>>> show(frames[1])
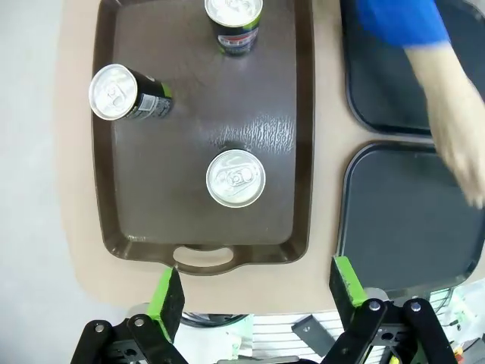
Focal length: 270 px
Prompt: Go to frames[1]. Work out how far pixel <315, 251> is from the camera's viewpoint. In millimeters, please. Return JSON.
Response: {"answer_mm": 386}

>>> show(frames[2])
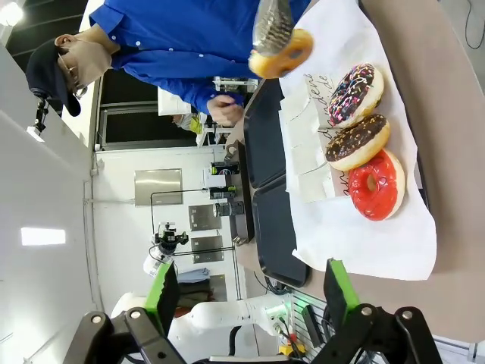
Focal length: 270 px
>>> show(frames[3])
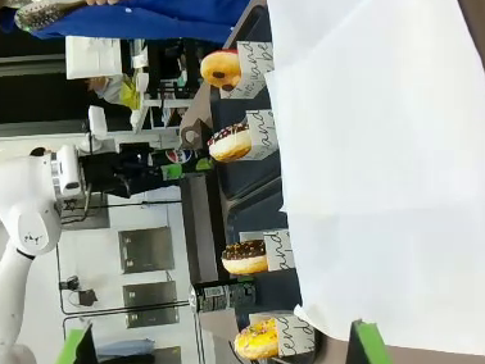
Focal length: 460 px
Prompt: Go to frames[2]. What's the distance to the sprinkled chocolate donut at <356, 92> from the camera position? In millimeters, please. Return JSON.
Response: {"answer_mm": 293}

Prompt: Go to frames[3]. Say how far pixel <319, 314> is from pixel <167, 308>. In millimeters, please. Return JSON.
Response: {"answer_mm": 2973}

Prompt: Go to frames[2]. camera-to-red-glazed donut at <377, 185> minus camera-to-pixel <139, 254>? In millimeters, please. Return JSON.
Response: {"answer_mm": -2971}

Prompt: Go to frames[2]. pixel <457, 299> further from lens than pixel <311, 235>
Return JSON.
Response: {"answer": false}

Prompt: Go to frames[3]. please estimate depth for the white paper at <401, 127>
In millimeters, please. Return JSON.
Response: {"answer_mm": 388}

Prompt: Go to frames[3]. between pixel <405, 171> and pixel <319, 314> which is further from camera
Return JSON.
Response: {"answer": "pixel <319, 314>"}

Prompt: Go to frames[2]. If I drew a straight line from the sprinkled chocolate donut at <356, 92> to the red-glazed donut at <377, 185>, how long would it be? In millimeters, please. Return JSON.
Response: {"answer_mm": 114}

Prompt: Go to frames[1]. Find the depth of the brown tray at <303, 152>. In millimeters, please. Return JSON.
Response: {"answer_mm": 346}

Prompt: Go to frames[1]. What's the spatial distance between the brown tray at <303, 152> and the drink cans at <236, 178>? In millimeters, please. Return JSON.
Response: {"answer_mm": 145}

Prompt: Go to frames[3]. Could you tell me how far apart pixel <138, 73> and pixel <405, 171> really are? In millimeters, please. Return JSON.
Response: {"answer_mm": 2791}

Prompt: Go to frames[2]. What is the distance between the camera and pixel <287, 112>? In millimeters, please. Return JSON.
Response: {"answer_mm": 528}

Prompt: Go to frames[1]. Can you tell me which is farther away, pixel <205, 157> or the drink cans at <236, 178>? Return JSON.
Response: {"answer": "pixel <205, 157>"}

